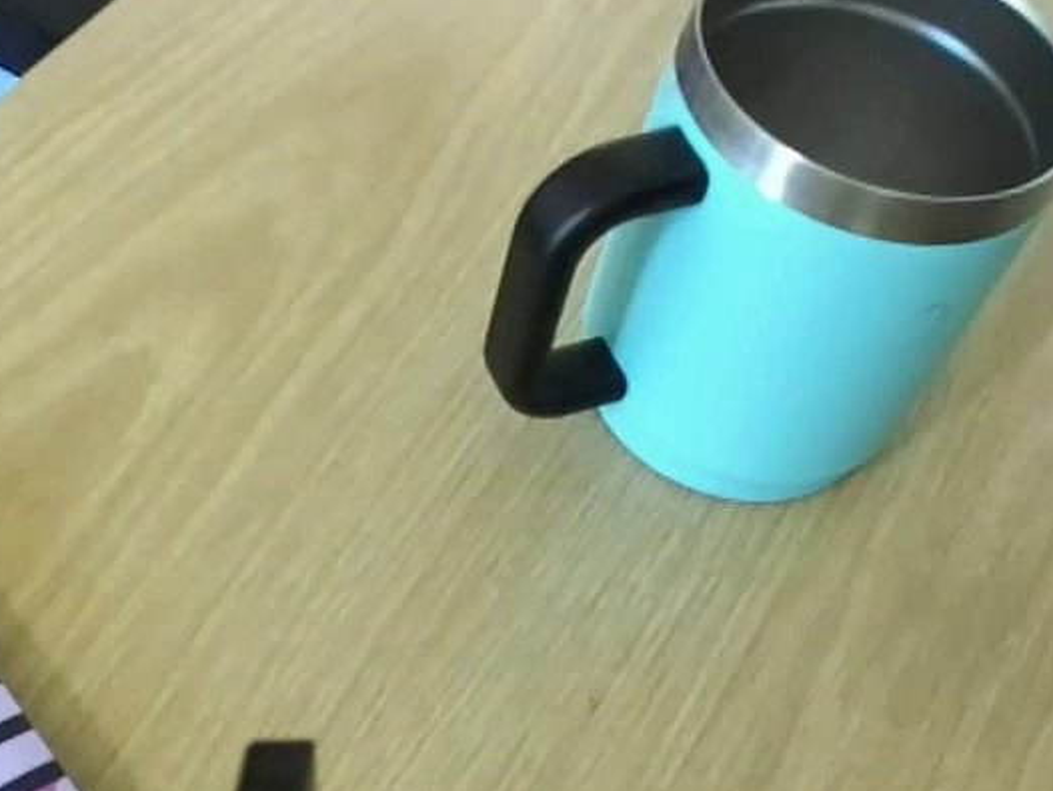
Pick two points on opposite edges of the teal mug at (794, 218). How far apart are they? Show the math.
Physical span ≈ 8.6 cm
Edges: (647, 120), (962, 330)
Span in pixels = sqrt((962 - 647)^2 + (330 - 120)^2) = 379 px
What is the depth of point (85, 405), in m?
0.38
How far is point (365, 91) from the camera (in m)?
0.45
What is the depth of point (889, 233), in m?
0.30
